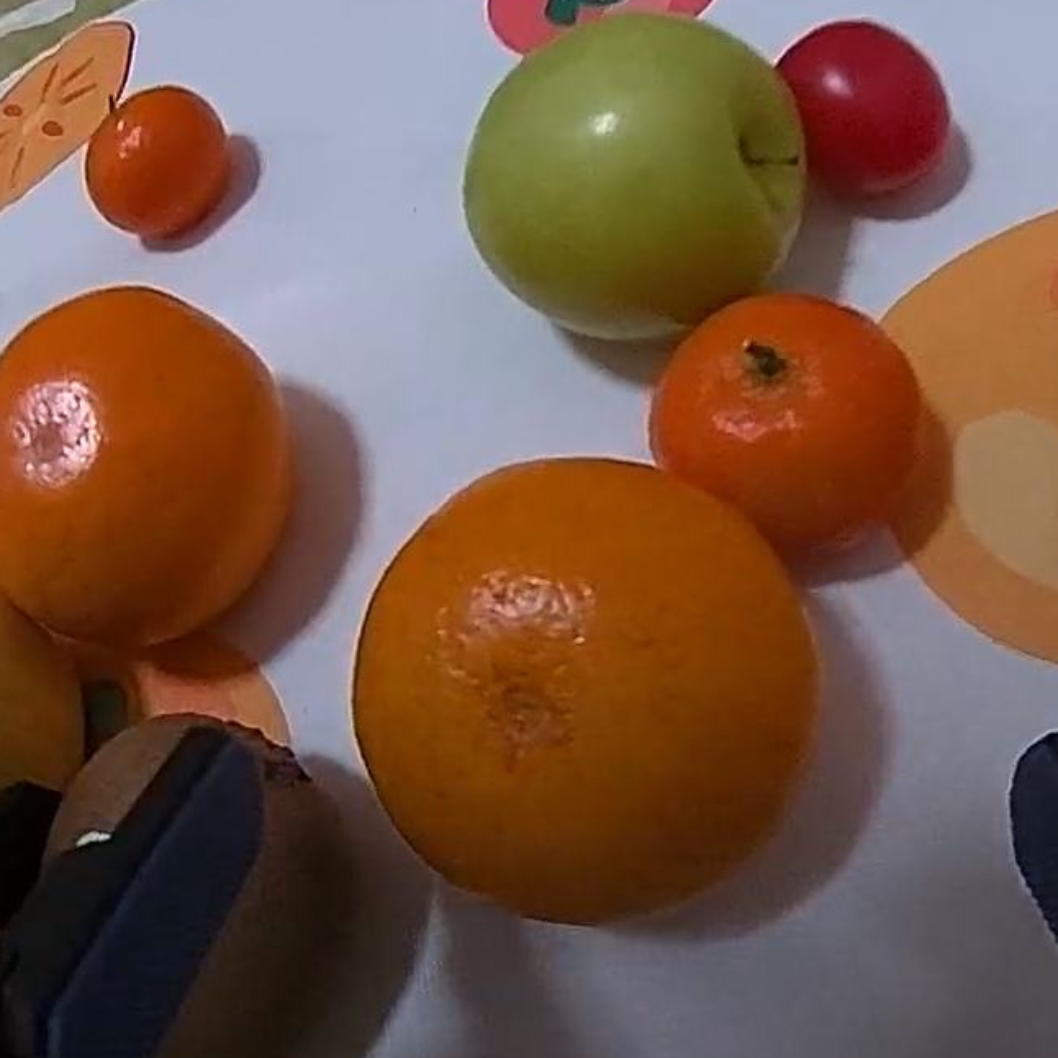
In the frame, the small stemmed mandarin relative to the big round orange at pixel 587,687 is on the right.
The way the big round orange at pixel 587,687 must go, vertically in the frame, to land at the small stemmed mandarin is up.
